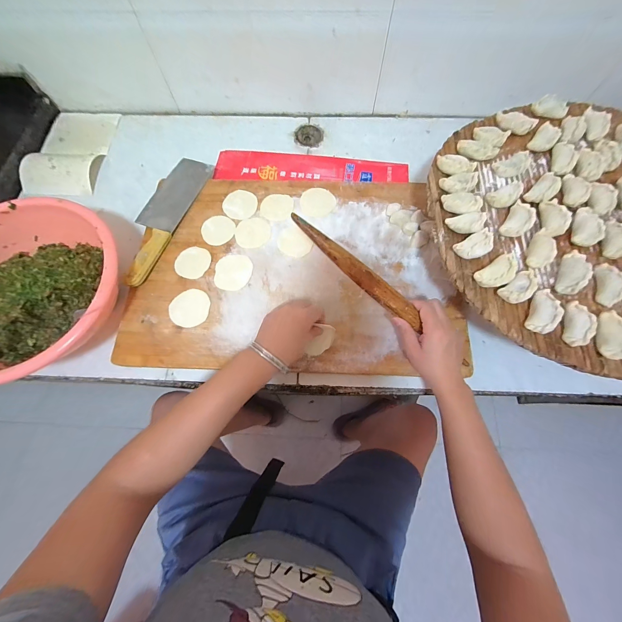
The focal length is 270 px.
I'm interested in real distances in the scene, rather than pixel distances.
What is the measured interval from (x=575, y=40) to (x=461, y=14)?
0.24 m

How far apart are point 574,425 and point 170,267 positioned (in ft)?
5.30

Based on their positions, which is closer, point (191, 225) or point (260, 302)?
point (260, 302)

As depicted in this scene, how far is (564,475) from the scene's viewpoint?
122.2 cm

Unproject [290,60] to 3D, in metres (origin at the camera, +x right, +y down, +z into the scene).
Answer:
(-0.039, -0.497, 0.546)

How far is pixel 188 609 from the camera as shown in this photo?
0.22 meters

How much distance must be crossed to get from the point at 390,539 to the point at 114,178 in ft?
2.89

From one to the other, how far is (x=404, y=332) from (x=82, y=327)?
45.5cm

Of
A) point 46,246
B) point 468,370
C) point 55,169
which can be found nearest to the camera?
point 468,370

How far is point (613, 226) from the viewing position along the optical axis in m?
0.37

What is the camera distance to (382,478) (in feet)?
1.77

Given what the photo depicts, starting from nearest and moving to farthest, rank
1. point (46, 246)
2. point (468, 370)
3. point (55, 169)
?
1. point (468, 370)
2. point (46, 246)
3. point (55, 169)

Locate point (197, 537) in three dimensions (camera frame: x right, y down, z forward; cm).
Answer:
(-18.1, 36.2, 44.2)

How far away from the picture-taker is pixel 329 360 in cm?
42.8

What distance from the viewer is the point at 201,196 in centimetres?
53.0

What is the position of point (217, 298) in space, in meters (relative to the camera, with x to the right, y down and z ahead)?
(-0.157, -0.021, 0.466)

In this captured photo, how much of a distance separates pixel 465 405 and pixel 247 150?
63.0cm

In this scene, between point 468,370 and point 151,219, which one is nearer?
point 468,370

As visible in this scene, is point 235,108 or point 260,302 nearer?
point 260,302

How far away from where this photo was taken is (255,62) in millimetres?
549

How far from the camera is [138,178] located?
22.81 inches

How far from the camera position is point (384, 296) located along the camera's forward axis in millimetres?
381

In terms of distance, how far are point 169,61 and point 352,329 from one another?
0.62 m
